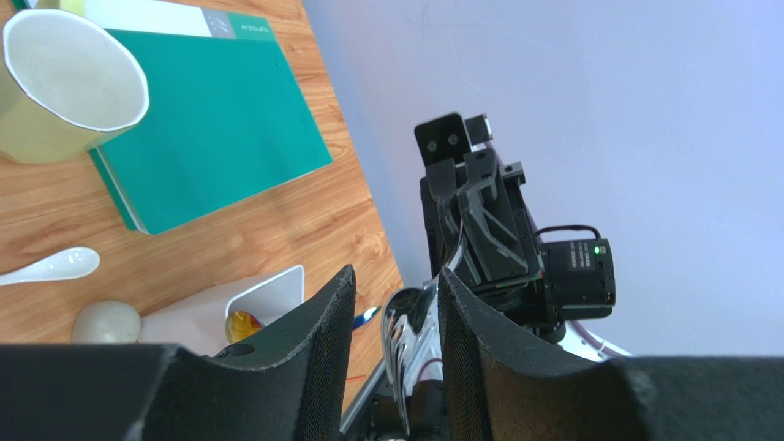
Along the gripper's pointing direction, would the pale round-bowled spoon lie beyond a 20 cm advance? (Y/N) N
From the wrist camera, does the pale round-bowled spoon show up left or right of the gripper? I'm going with left.
